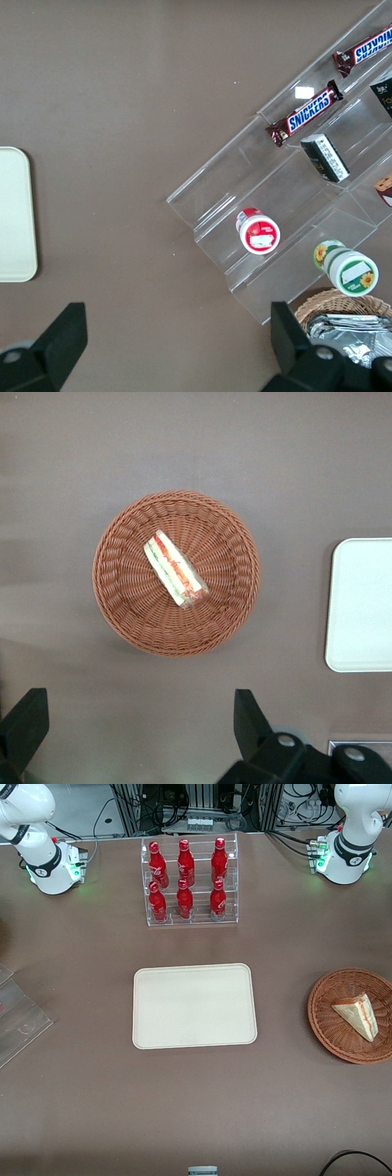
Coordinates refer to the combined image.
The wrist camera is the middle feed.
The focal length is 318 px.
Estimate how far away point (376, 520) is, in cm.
58.9
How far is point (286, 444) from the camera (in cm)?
56.7
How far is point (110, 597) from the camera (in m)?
0.584
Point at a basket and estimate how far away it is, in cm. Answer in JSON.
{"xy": [124, 604], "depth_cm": 60.4}
